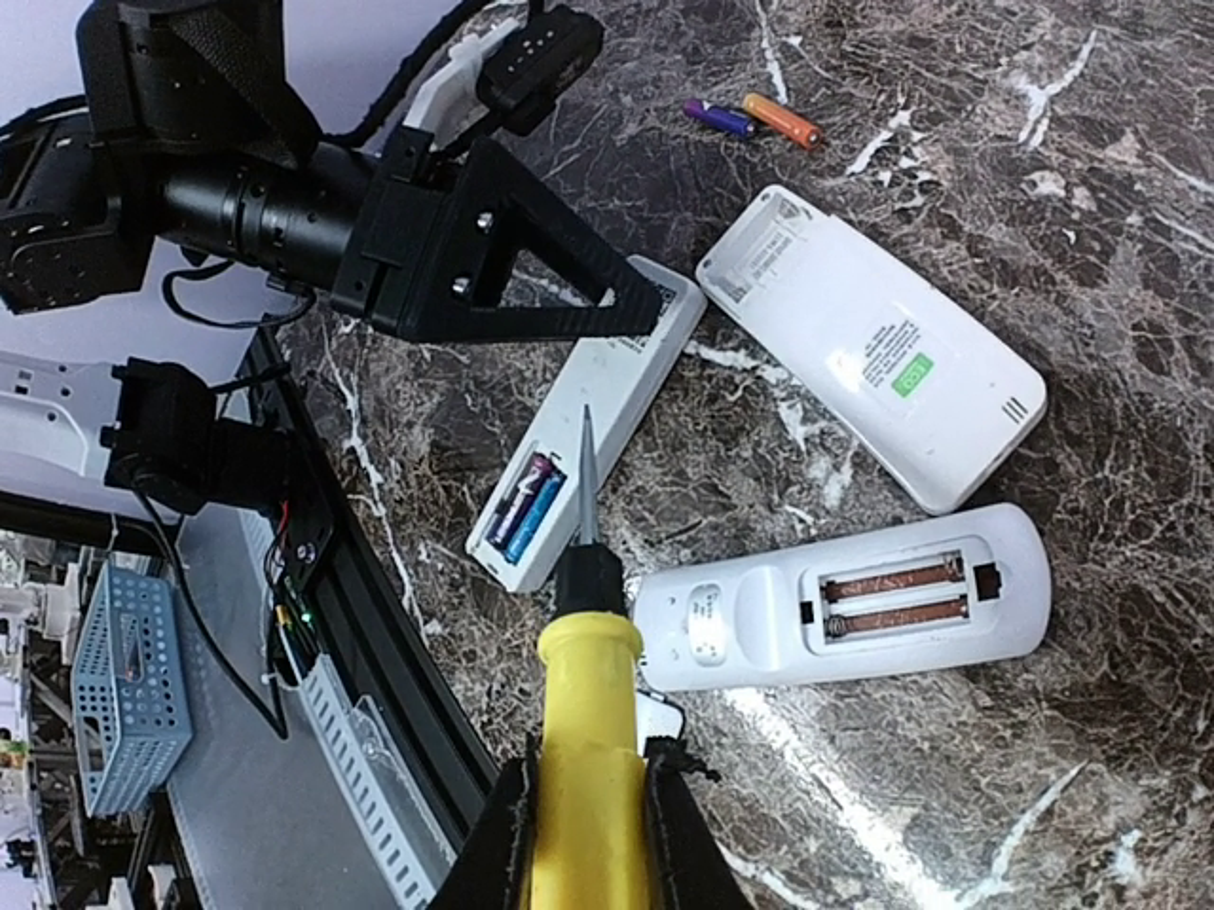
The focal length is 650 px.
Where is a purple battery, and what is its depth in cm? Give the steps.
Position in the image: (537, 473)
Opposite edges: (492, 543), (545, 458)
Apparent size = √((545 - 492)² + (543 - 458)²) = 100 px
Real size ≈ 4.4 cm
Depth = focal length × real size / apparent size = 650 × 4.4 / 100 = 28.6 cm
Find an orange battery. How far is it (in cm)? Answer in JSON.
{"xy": [755, 105], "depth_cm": 25.1}
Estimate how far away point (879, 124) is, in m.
0.222
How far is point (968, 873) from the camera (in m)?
0.150
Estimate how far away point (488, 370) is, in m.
0.338
